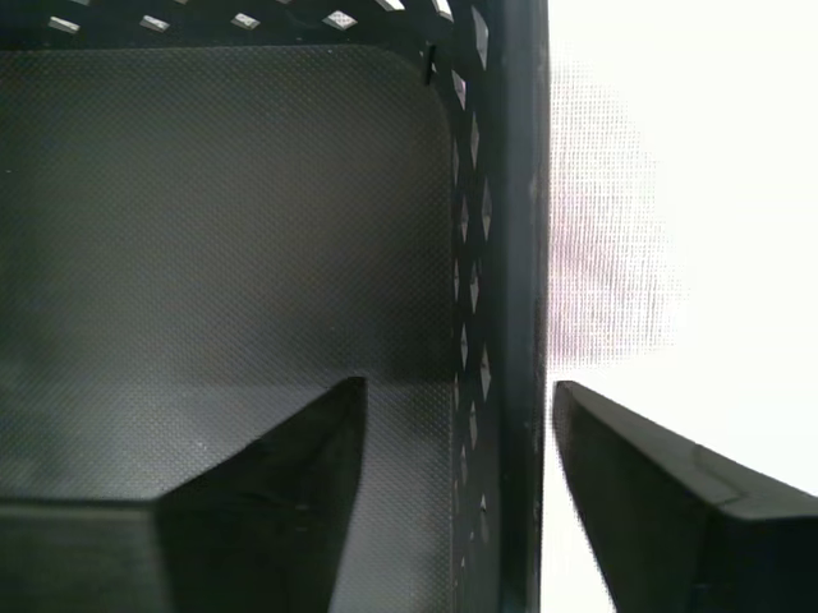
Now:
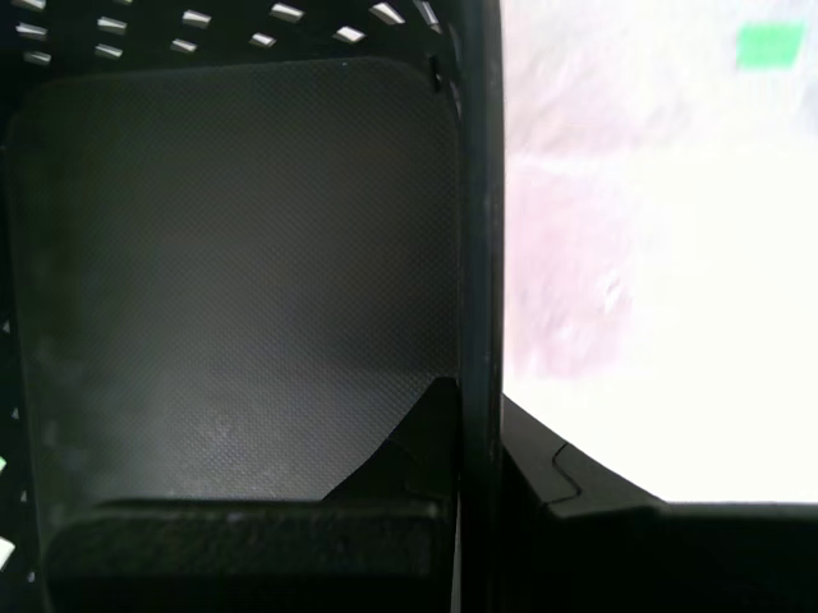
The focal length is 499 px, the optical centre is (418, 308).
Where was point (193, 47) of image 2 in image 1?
moved
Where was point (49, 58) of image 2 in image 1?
out of view
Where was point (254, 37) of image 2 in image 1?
moved
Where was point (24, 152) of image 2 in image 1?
out of view
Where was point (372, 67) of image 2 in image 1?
moved
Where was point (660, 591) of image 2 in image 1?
on the gripper
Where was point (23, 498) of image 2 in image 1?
out of view
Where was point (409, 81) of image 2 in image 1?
moved
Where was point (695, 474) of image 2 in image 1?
out of view
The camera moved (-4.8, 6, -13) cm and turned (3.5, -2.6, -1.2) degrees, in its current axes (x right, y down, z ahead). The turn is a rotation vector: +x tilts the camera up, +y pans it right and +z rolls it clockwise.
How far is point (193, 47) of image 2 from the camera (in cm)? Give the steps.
In image 1: it moved, so can't triangulate
Estimated depth ≈ 15.1 cm
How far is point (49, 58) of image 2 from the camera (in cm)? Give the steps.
In image 1: out of view, so can't triangulate
Estimated depth ≈ 15.9 cm
